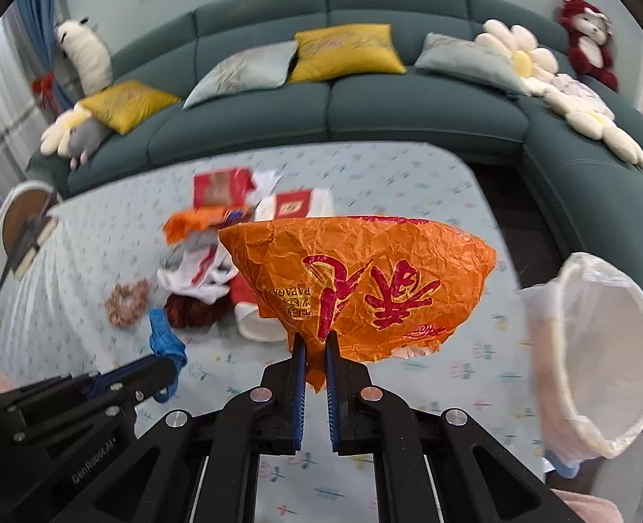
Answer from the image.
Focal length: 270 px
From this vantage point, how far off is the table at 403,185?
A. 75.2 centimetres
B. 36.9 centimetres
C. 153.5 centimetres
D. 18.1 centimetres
B. 36.9 centimetres
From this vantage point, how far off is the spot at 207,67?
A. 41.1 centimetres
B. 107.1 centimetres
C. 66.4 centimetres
B. 107.1 centimetres
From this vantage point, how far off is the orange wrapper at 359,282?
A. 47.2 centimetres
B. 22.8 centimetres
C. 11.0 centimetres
C. 11.0 centimetres
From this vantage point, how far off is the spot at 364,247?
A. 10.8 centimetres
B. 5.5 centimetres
A. 10.8 centimetres
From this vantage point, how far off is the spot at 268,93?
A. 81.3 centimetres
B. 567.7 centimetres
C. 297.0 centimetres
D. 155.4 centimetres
A. 81.3 centimetres
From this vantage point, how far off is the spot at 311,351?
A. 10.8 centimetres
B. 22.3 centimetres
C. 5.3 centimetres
A. 10.8 centimetres
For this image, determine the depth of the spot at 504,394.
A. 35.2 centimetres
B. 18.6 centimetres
B. 18.6 centimetres
